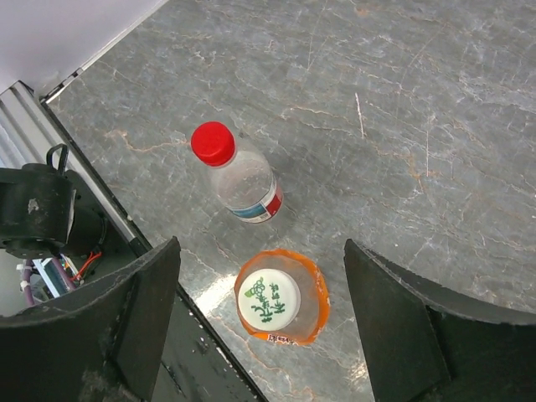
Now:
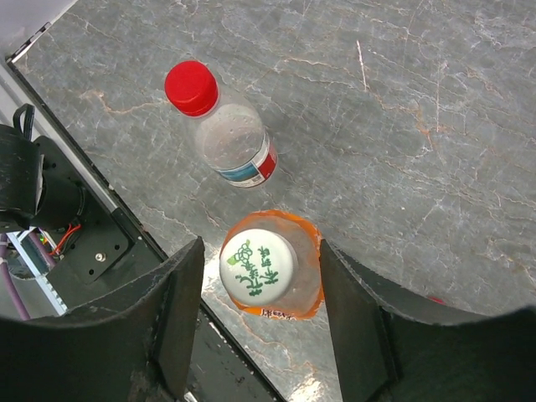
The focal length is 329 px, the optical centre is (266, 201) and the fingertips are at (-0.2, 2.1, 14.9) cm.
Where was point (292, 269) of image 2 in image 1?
[296, 302]
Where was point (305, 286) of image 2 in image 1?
[306, 316]
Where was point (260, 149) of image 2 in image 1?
[268, 191]
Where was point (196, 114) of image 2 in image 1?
[215, 165]
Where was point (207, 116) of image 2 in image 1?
[224, 166]
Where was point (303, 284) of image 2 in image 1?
[304, 313]
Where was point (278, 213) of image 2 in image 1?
[284, 253]
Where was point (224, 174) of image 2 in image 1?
[235, 212]
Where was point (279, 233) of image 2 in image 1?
[286, 271]
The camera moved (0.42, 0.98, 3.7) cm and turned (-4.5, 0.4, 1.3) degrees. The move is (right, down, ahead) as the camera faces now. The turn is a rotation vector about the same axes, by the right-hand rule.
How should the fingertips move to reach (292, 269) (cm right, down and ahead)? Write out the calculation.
In image 1: (296, 302)
Lens distortion: small
Corrected for the turn = (296, 302) rotated by (4.5, -0.4, -1.3) degrees = (295, 274)
Shift in y = 274 - 269 = 5 px, too small to triangulate
Estimated depth ≈ 12.4 cm
Right of the camera = (x - centre x) * depth / focal length = (292 - 266) * 12.4 / 329 = 1.0 cm
Down from the camera = (y - centre y) * depth / focal length = (269 - 201) * 12.4 / 329 = 2.6 cm
Offset = (right, down, depth) - fingertips = (1.0, 2.6, 12.4) - (-0.2, 2.1, 14.9) = (1.2, 0.5, -2.5) cm
If I closed now, would that point be between the fingertips? maybe
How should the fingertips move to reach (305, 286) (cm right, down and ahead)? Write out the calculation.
In image 1: (306, 316)
Lens distortion: small
Corrected for the turn = (306, 316) rotated by (4.5, -0.4, -1.3) degrees = (305, 287)
Shift in y = 287 - 286 = 1 px, too small to triangulate
Estimated depth ≈ 15.1 cm
Right of the camera = (x - centre x) * depth / focal length = (305 - 266) * 15.1 / 329 = 1.8 cm
Down from the camera = (y - centre y) * depth / focal length = (286 - 201) * 15.1 / 329 = 3.9 cm
Offset = (right, down, depth) - fingertips = (1.8, 3.9, 15.1) - (-0.2, 2.1, 14.9) = (2.0, 1.8, 0.2) cm
If I closed now, would that point be between the fingertips? maybe
